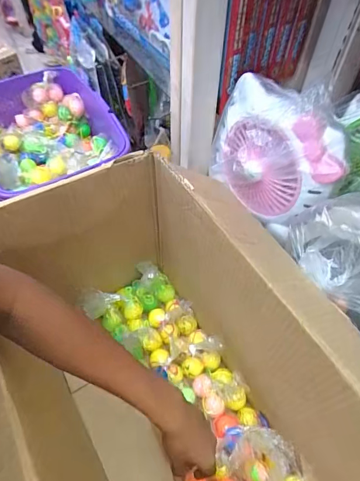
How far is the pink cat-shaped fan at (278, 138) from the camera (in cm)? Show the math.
Opposite edges: (263, 76), (263, 222)
Physical span ≈ 25.3 cm
Apparent span = 222 - 76 = 146 px
Focal length ≈ 350 px
Distance = focal length × physical span / apparent span = 350 × 25.3 / 146 = 60.7 cm
